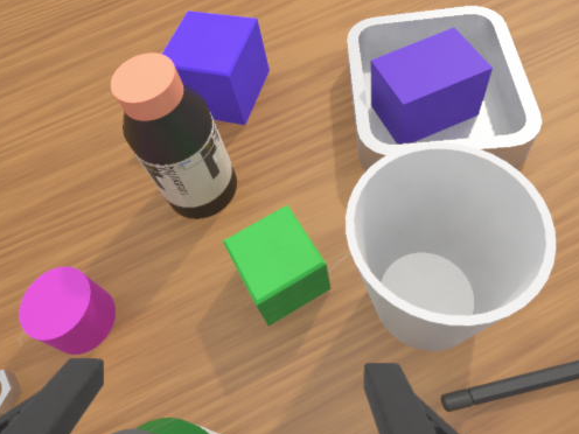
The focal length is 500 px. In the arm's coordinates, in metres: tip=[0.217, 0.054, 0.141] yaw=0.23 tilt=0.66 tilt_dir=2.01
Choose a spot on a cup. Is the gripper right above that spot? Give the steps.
Cup: at (447, 242)
Going straight down, the gripper lands at: (292, 427)
Offset right in the image ≈ 0.079 m
Offset up in the image ≈ 0.077 m
Image right, in the arm's axes = (cos(yaw), sin(yaw)) = (cos(0.23), sin(0.23)) = (0.974, 0.228)
Image up, in the arm's axes = (-sin(yaw), cos(yaw)) = (-0.228, 0.974)
Move = offset right · image right + offset up · image up = 0.079 · (0.974, 0.228) + 0.077 · (-0.228, 0.974) = (0.059, 0.093) m
Target = tip + move = (0.217, 0.054) + (0.059, 0.093) = (0.276, 0.147) m
Distance to move = √(0.059² + 0.093²) = 0.110 m
Lined up (within 0.02 m)? 0.110 ≥ 0.02, so no
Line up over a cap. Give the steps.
Cap: at (67, 310)
Going straight down, the gripper lands at: (292, 427)
Offset right in the image ≈ -0.105 m
Offset up in the image ≈ 0.047 m
Image right, in the arm's axes = (cos(yaw), sin(yaw)) = (cos(0.23), sin(0.23)) = (0.974, 0.228)
Image up, in the arm's axes = (-sin(yaw), cos(yaw)) = (-0.228, 0.974)
Move = offset right · image right + offset up · image up = -0.105 · (0.974, 0.228) + 0.047 · (-0.228, 0.974) = (-0.113, 0.022) m
Target = tip + move = (0.217, 0.054) + (-0.113, 0.022) = (0.104, 0.076) m
Distance to move = √((-0.113)² + 0.022²) = 0.115 m
Lined up before the move (within 0.02 m)? 0.115 ≥ 0.02, so no
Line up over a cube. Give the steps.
Cube: at (278, 264)
Going straight down, the gripper lands at: (292, 427)
Offset right in the image ≈ -0.002 m
Offset up in the image ≈ 0.063 m
Image right, in the arm's axes = (cos(yaw), sin(yaw)) = (cos(0.23), sin(0.23)) = (0.974, 0.228)
Image up, in the arm's axes = (-sin(yaw), cos(yaw)) = (-0.228, 0.974)
Move = offset right · image right + offset up · image up = -0.002 · (0.974, 0.228) + 0.063 · (-0.228, 0.974) = (-0.016, 0.061) m
Target = tip + move = (0.217, 0.054) + (-0.016, 0.061) = (0.201, 0.115) m
Distance to move = √((-0.016)² + 0.061²) = 0.063 m
Lined up before the move (within 0.02 m)? 0.063 ≥ 0.02, so no
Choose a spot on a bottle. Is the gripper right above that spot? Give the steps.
Bottle: at (174, 137)
Going straight down, the gripper lands at: (292, 427)
Offset right in the image ≈ -0.045 m
Offset up in the image ≈ 0.113 m
Image right, in the arm's axes = (cos(yaw), sin(yaw)) = (cos(0.23), sin(0.23)) = (0.974, 0.228)
Image up, in the arm's axes = (-sin(yaw), cos(yaw)) = (-0.228, 0.974)
Move = offset right · image right + offset up · image up = -0.045 · (0.974, 0.228) + 0.113 · (-0.228, 0.974) = (-0.070, 0.100) m
Target = tip + move = (0.217, 0.054) + (-0.070, 0.100) = (0.147, 0.154) m
Distance to move = √((-0.070)² + 0.100²) = 0.122 m
Lined up (within 0.02 m)? 0.122 ≥ 0.02, so no
